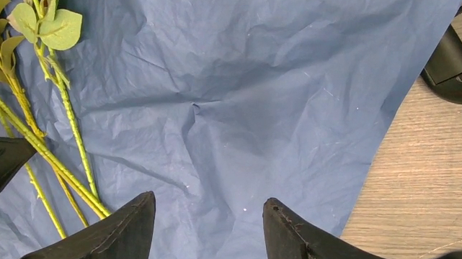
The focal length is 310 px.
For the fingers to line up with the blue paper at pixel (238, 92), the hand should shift 2.2 cm to the right.
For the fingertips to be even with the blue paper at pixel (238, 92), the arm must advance 11.8 cm.
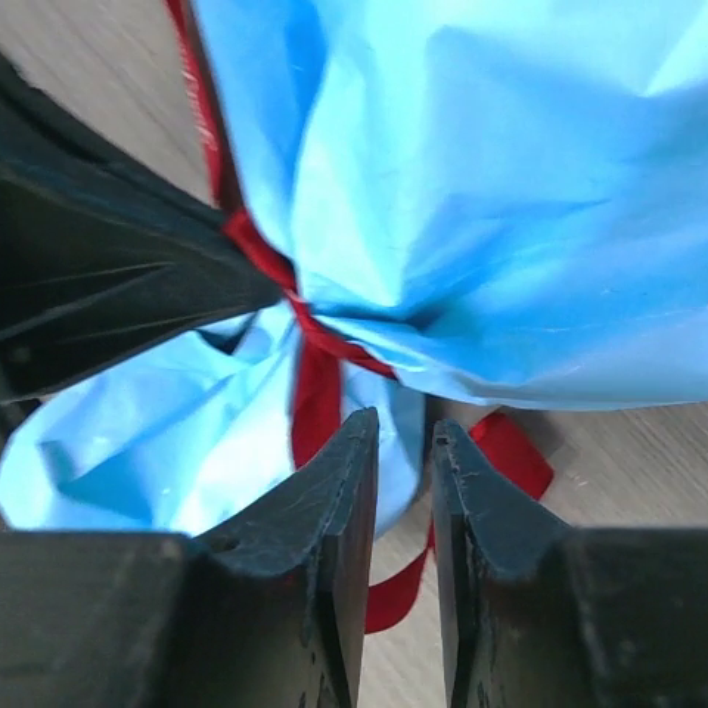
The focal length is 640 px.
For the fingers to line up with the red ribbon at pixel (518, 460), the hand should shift 3.6 cm to the right.
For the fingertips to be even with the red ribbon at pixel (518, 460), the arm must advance 2.1 cm.
